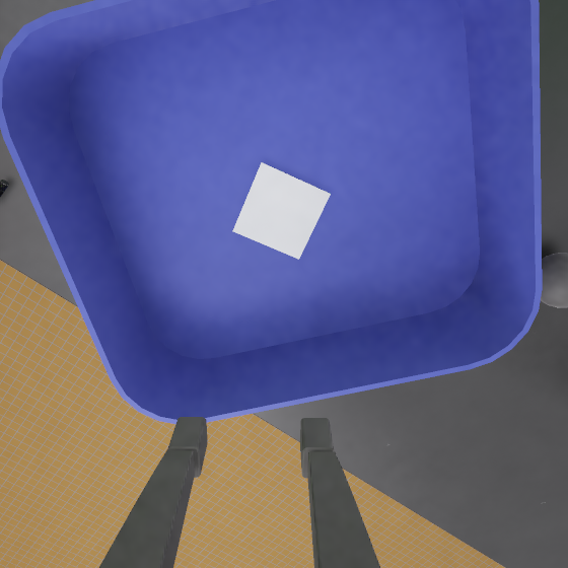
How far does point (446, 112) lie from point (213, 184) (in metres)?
0.175

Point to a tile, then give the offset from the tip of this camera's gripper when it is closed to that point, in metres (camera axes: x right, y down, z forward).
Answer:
(280, 211), offset (0.009, -0.111, 0.166)

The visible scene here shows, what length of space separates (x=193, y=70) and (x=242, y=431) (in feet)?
3.689

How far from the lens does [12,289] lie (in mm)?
1094

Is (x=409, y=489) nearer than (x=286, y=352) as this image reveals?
No

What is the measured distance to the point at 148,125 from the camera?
312 mm

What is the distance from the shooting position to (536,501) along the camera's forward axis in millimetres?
457

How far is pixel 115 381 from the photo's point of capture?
0.295 metres

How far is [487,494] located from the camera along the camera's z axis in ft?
1.483

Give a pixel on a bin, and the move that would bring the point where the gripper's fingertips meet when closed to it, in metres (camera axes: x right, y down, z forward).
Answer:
(325, 109), offset (0.040, -0.179, 0.142)

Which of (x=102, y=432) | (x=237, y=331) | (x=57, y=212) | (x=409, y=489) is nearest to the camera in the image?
(x=57, y=212)

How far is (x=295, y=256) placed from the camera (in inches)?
13.69

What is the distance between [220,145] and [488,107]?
181 millimetres

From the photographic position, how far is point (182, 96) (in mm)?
306

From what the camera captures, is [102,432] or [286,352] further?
[102,432]

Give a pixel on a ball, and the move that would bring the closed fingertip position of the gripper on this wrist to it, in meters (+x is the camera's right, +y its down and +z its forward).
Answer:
(555, 280), offset (0.212, -0.059, 0.158)

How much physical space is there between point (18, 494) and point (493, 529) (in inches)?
54.87

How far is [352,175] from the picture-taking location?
32.8 cm

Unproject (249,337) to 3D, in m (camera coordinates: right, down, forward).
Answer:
(-0.030, 0.045, 0.376)

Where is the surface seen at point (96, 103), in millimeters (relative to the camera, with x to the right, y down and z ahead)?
(-129, -125, 306)
